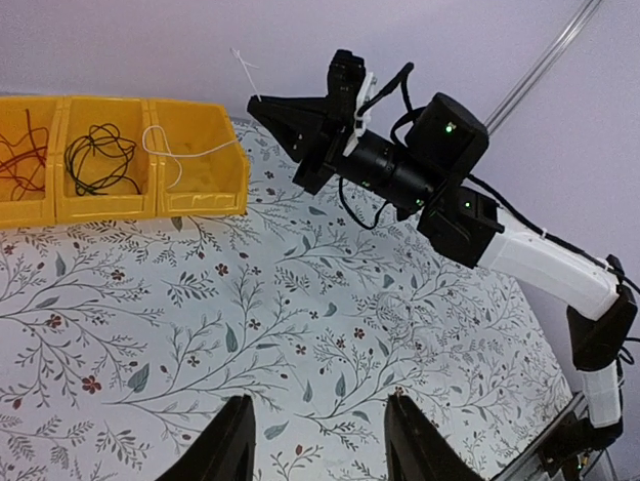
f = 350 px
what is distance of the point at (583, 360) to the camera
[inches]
About 13.5in.
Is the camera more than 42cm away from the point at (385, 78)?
Yes.
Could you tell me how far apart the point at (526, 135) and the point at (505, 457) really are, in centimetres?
About 78.0cm.
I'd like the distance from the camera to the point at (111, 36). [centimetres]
About 42.7cm.
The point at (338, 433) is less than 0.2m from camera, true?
No.
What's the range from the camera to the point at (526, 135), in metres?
About 0.806m.
